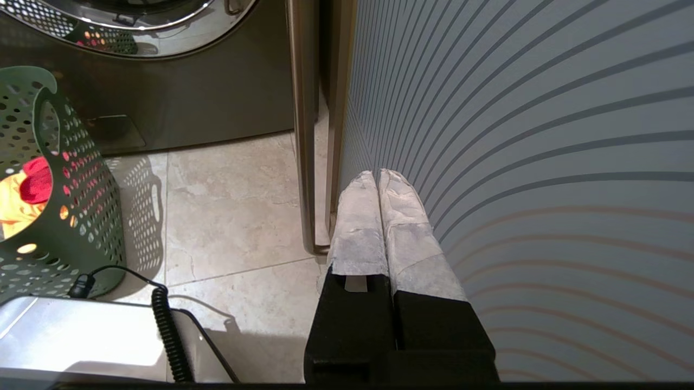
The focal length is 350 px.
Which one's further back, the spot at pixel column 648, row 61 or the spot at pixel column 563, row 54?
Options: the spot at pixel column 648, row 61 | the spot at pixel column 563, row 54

the spot at pixel column 563, row 54

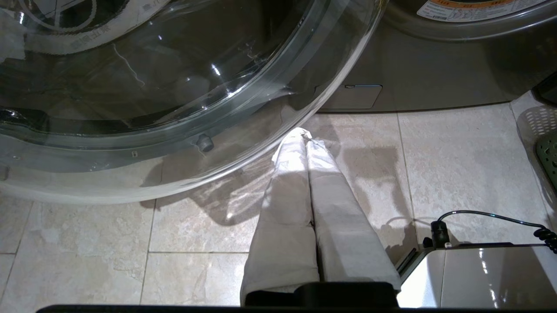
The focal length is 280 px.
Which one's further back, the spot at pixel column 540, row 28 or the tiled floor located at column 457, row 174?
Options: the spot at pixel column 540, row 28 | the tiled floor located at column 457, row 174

the tiled floor located at column 457, row 174

